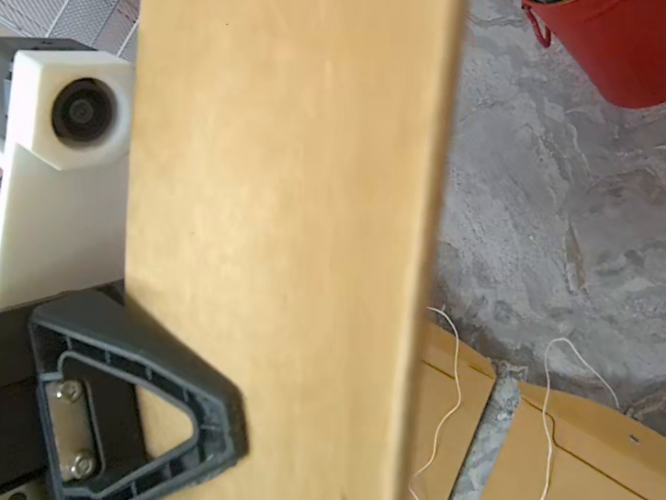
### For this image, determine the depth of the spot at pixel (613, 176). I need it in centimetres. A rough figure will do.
43 centimetres from the camera.

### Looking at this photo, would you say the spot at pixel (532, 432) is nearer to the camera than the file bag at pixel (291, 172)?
No

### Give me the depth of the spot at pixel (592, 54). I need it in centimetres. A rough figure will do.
It's roughly 40 centimetres from the lens.

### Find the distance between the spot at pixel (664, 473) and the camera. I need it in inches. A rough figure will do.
Roughly 13 inches from the viewpoint.

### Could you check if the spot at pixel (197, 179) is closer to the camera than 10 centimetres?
No

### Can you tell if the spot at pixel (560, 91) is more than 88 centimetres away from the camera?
No

